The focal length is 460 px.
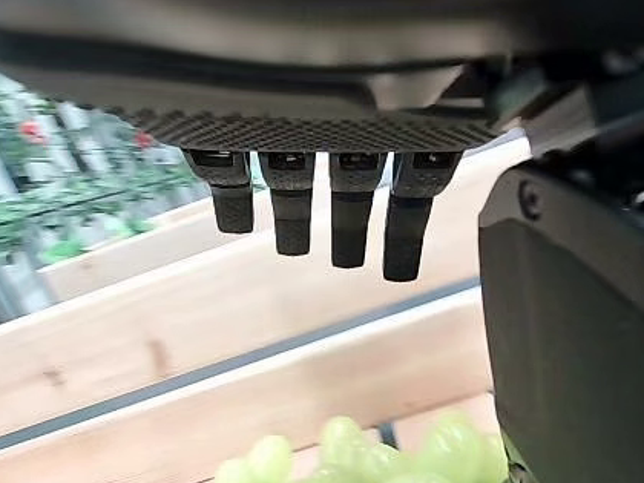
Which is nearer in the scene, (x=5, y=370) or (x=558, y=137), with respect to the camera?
(x=558, y=137)

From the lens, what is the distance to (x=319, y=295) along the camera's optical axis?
0.846 feet

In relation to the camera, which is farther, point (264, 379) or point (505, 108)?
point (264, 379)

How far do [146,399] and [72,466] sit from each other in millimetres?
69

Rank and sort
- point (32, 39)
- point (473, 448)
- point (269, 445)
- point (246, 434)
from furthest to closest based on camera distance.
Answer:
1. point (246, 434)
2. point (269, 445)
3. point (473, 448)
4. point (32, 39)

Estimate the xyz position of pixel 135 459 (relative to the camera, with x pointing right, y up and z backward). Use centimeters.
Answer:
(-11.6, -13.5, -27.4)

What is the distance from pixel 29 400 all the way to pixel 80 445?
41 mm

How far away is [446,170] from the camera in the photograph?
12.3 cm

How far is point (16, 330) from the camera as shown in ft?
0.86

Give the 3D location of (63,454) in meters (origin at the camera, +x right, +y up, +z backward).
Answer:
(-0.161, -0.133, -0.274)

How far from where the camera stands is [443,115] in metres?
0.07

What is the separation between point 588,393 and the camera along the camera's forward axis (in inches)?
2.52

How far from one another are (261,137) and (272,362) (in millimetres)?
205

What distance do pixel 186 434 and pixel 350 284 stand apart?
138 mm

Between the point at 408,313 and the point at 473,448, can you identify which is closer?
the point at 473,448

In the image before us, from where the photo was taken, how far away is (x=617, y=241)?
0.05 meters

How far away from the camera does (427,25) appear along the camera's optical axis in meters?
0.05

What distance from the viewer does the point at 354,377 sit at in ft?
0.87

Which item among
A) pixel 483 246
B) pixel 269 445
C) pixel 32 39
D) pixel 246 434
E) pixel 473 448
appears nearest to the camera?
pixel 32 39

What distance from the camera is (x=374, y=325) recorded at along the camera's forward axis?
0.26 meters

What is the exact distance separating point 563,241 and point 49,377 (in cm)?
29.3

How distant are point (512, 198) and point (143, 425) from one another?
0.892ft

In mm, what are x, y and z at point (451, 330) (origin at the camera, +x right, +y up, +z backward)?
(73, -50, -258)
